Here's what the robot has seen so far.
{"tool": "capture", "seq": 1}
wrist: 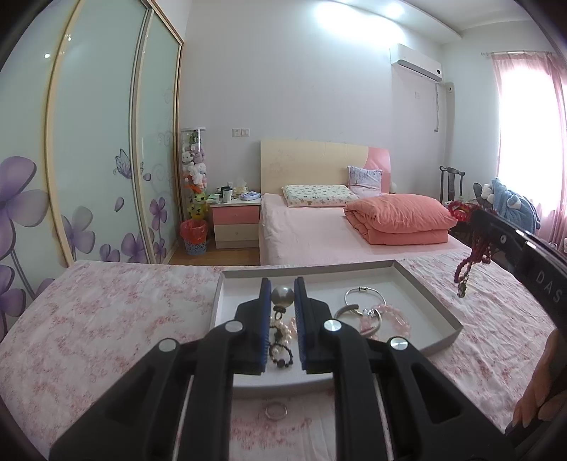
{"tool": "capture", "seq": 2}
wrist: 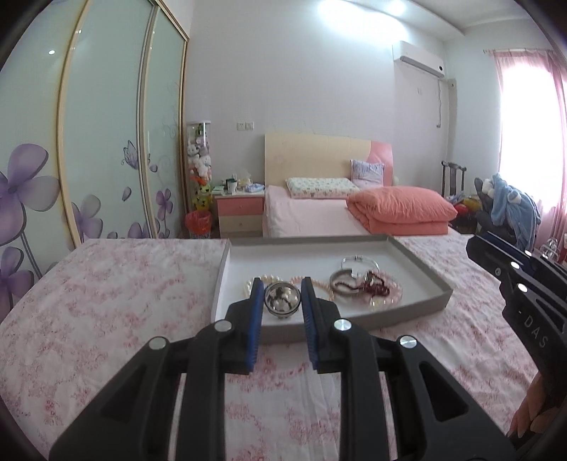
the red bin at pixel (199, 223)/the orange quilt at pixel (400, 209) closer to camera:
orange quilt
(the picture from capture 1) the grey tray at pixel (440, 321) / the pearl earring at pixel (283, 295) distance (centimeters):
28
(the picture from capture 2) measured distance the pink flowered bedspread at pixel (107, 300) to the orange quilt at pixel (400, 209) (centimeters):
136
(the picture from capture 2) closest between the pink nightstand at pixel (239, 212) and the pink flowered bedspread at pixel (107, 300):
pink flowered bedspread
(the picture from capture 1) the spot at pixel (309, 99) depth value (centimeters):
196
